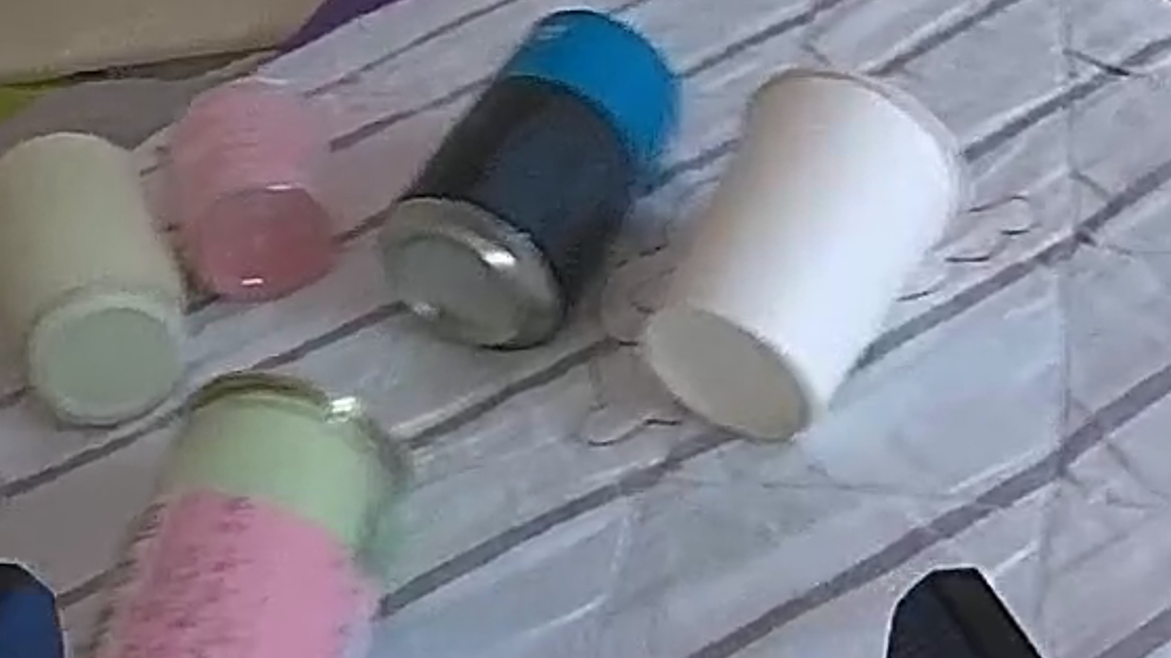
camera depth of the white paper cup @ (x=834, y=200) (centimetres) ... 33.4
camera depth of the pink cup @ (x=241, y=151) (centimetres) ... 47.9
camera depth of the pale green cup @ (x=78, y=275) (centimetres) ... 43.6
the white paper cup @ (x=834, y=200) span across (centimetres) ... 5.7
